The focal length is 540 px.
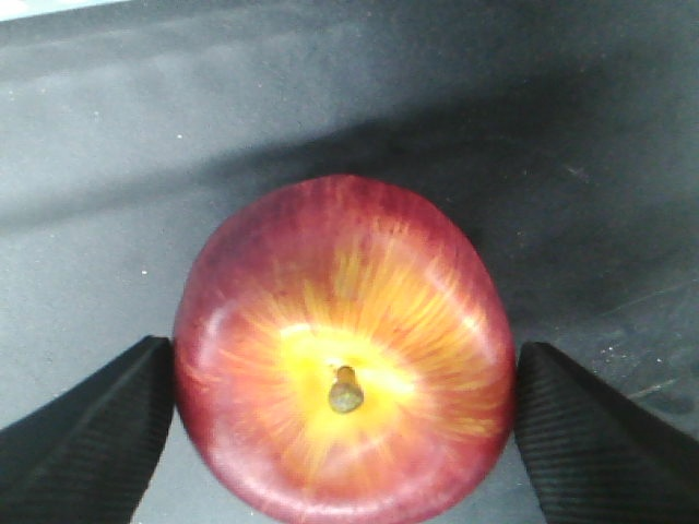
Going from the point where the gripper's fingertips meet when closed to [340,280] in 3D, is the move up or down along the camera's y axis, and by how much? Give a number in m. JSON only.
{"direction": "up", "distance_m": 0.023}

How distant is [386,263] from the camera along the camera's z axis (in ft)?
0.34

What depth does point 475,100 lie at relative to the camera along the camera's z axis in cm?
16.1

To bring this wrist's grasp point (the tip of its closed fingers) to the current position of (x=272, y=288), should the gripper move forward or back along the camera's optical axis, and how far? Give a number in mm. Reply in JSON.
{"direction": "back", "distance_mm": 20}

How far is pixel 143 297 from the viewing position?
6.33 inches

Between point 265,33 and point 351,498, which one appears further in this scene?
point 265,33

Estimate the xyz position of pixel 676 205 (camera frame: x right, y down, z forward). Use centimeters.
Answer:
(10.3, -1.2, 17.5)

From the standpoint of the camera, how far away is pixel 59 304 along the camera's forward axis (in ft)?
0.52

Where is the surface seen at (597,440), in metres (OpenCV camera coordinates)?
(0.039, 0.031, 0.086)

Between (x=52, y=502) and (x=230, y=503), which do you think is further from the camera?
(x=230, y=503)

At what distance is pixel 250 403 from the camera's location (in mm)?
103

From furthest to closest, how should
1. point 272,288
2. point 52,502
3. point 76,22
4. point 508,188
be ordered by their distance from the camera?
point 508,188 > point 76,22 > point 272,288 > point 52,502

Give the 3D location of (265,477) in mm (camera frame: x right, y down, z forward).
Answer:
(-17, 45, 105)

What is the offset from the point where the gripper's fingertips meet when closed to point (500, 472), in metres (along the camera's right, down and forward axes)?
(0.050, 0.047, 0.065)

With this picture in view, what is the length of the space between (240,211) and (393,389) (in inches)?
1.95

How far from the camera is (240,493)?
10.8 cm

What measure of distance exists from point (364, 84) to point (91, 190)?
83 millimetres

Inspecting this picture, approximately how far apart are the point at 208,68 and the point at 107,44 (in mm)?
27

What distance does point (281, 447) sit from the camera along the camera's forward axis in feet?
0.34

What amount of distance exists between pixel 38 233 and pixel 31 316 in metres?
0.03

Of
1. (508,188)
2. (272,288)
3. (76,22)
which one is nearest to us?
(272,288)

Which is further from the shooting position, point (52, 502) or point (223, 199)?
point (223, 199)

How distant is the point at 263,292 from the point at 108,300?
81mm

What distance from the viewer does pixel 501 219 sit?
16.9cm

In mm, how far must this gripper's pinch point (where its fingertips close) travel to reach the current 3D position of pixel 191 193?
74

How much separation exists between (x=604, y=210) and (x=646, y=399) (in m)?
0.07

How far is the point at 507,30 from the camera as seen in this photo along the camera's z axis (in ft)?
0.52
